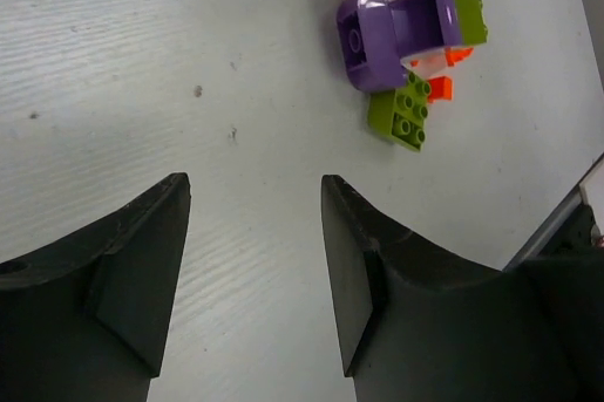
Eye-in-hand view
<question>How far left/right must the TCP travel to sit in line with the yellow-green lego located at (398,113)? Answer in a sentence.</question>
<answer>Relative to the jaws, the side-to-side position of the yellow-green lego located at (398,113) is 78 mm to the right.</answer>
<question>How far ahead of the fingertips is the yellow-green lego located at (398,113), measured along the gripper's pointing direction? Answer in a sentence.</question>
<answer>The along-axis distance from the fingertips to the yellow-green lego located at (398,113) works out to 102 mm.</answer>
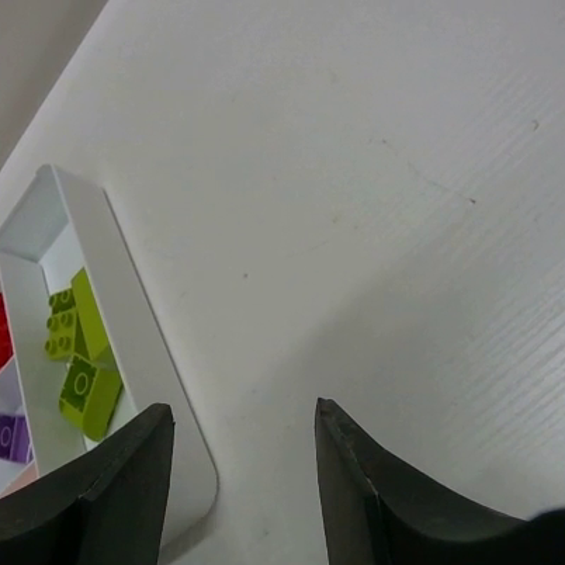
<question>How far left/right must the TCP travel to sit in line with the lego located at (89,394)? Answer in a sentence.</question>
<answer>Relative to the jaws, the side-to-side position of the lego located at (89,394) is 99 mm to the left.</answer>
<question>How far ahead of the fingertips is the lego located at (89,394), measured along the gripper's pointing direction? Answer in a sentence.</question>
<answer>The along-axis distance from the fingertips to the lego located at (89,394) works out to 111 mm.</answer>
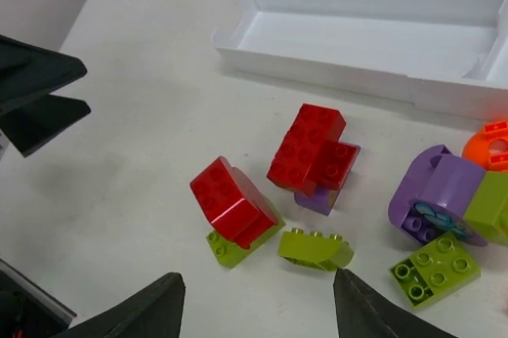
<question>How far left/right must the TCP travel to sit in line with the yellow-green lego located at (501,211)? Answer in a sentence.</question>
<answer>Relative to the jaws, the side-to-side position of the yellow-green lego located at (501,211) is 126 mm to the right.</answer>
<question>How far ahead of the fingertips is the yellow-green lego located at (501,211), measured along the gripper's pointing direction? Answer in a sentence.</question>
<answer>The along-axis distance from the fingertips to the yellow-green lego located at (501,211) works out to 61 mm.</answer>
